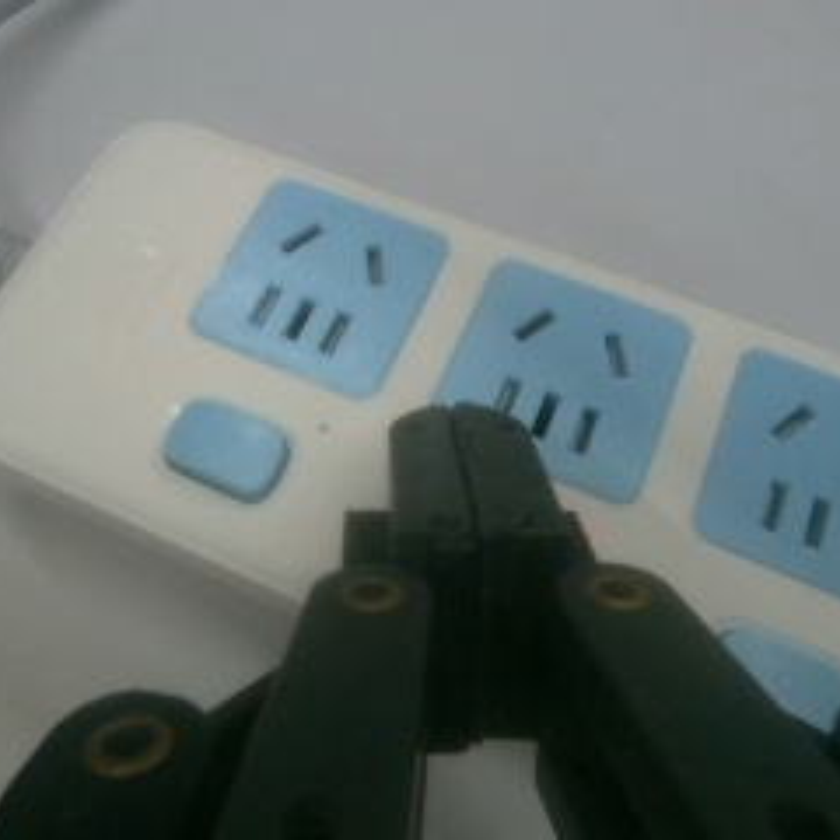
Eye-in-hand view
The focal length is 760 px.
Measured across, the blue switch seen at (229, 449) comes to 1.2 cm.
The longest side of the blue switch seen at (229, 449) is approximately 1.9 cm.
